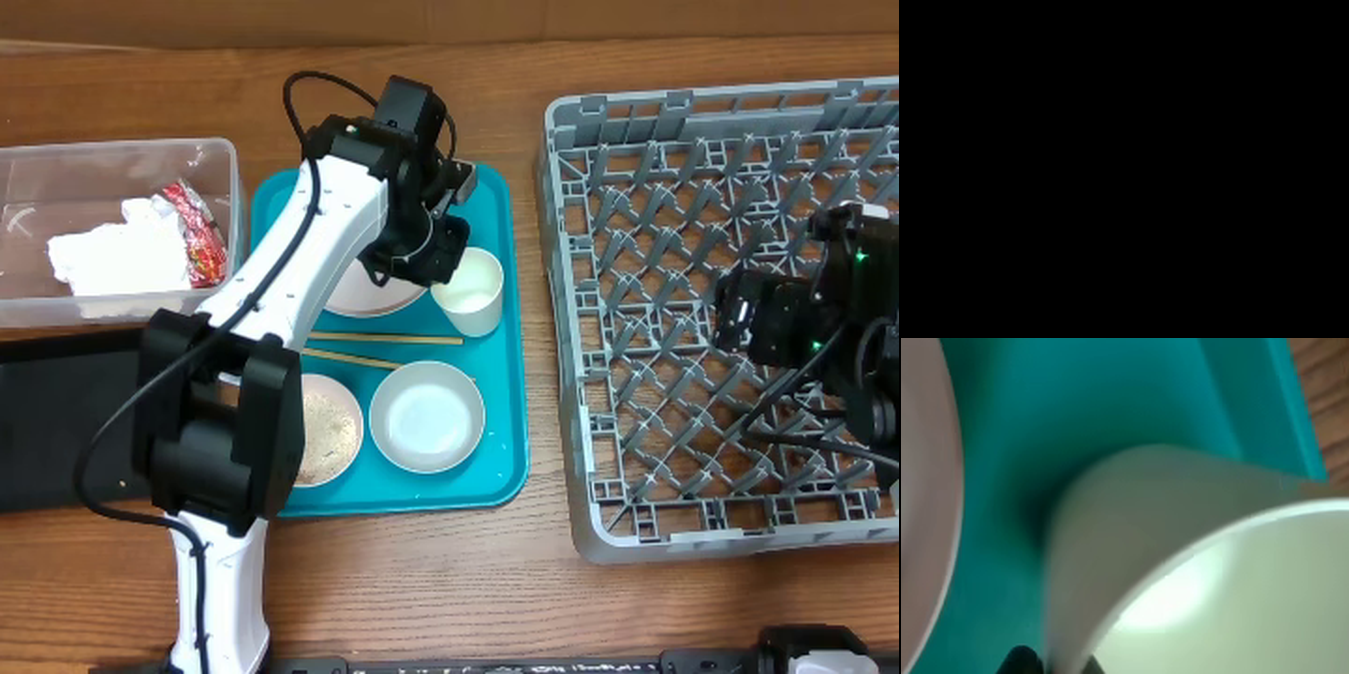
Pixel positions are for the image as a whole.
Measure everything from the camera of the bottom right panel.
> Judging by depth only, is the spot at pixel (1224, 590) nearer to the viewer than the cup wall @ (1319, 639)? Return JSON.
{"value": false}
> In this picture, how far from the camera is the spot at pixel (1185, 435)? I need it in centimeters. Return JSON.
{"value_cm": 16.5}
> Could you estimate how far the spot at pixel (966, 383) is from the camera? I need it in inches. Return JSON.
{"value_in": 5.6}
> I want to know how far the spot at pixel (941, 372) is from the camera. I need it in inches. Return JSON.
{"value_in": 5.1}
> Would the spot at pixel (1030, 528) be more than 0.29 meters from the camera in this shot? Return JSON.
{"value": false}
